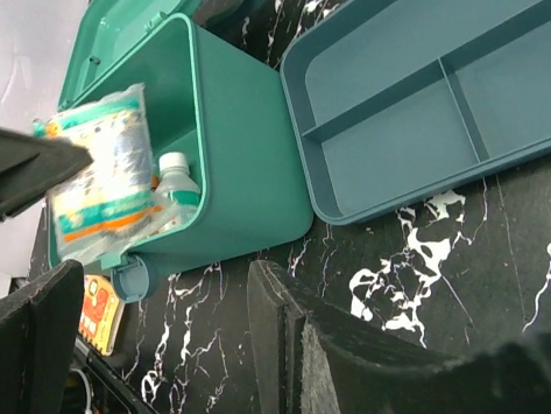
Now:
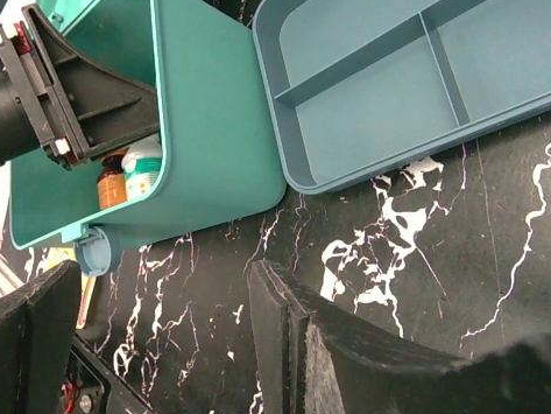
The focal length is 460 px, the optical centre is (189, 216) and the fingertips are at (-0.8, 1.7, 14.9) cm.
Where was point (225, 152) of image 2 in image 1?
[258, 185]
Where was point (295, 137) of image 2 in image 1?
[322, 171]
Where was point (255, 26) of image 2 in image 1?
[283, 68]
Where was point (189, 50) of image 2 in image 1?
[225, 92]
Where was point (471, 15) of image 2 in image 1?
[486, 61]
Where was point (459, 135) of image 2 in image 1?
[480, 170]
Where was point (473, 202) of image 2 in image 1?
[495, 233]
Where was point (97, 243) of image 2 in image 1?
[134, 270]
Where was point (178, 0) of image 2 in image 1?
[214, 47]
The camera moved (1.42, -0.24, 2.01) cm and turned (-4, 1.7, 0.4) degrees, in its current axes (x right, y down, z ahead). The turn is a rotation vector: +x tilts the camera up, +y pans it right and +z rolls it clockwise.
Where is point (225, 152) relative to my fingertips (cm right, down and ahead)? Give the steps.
Match in image 1: (258, 185)
Lens distortion: small
Corrected for the turn = (258, 185) rotated by (4, -1.7, -0.4) degrees = (244, 152)
Parallax in x = 244 − 225 = 19 px
Pixels from centre = 244 − 189 = 55 px
Depth = (focal length × move right − pixels from centre × move ahead) ÷ parallax = (460 × 1.42 − 55 × 2.01) ÷ 19 = (653.2 − 110.55) ÷ 19 = 542.65 ÷ 19 = 28.6 cm
Right of the camera = (x − centre x) × depth ÷ focal length = (225 − 189) × 28.6 ÷ 460 = 2.2 cm
Down from the camera = (y − centre y) × depth ÷ focal length = (152 − 216) × 28.6 ÷ 460 = -4.0 cm
From the fingertips = (right, down, depth) − fingertips = (2.2, -4.0, 28.6) − (-0.8, 1.7, 14.9) = (3.0, -5.7, 13.7) cm
If I closed now, would that point be between the fingertips? no
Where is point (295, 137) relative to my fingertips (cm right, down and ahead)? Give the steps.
Match in image 1: (322, 171)
Lens distortion: small
Corrected for the turn = (322, 171) rotated by (4, -1.7, -0.4) degrees = (308, 138)
Parallax in x = 308 − 295 = 13 px
Pixels from centre = 308 − 189 = 119 px
Depth = (focal length × move right − pixels from centre × move ahead) ÷ parallax = (460 × 1.42 − 119 × 2.01) ÷ 13 = (653.2 − 239.19) ÷ 13 = 414.01 ÷ 13 = 31.8 cm
Right of the camera = (x − centre x) × depth ÷ focal length = (295 − 189) × 31.8 ÷ 460 = 7.3 cm
Down from the camera = (y − centre y) × depth ÷ focal length = (137 − 216) × 31.8 ÷ 460 = -5.5 cm
From the fingertips = (right, down, depth) − fingertips = (7.3, -5.5, 31.8) − (-0.8, 1.7, 14.9) = (8.1, -7.2, 16.9) cm
If I closed now, would that point be between the fingertips? no
